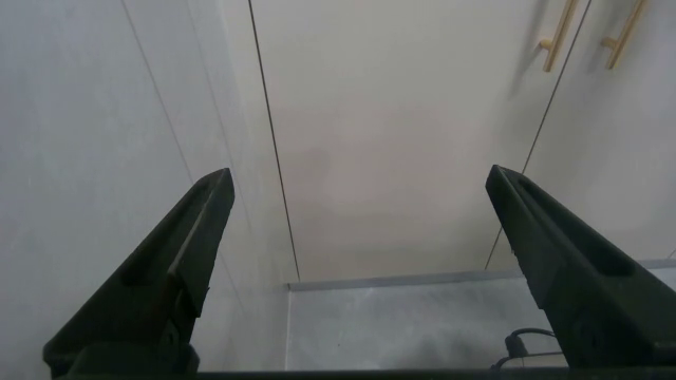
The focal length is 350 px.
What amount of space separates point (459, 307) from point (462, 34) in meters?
0.579

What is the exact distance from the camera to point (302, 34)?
0.386 m

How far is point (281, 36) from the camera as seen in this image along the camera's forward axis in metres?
0.385

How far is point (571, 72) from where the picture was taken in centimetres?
45.0

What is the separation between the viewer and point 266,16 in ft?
1.212

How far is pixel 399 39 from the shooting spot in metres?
0.401

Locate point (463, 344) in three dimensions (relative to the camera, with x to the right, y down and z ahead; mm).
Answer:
(258, 313, 706)

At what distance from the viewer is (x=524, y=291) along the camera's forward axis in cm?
77.9

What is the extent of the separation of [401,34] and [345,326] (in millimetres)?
574

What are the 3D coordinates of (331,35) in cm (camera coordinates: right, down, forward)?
(-0.7, -17.8, 39.0)

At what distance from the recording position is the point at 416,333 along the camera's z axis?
0.723m

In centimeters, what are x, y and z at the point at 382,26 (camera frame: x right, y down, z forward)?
(5.1, -18.7, 39.0)

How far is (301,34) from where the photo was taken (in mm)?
386

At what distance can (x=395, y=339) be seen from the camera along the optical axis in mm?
714
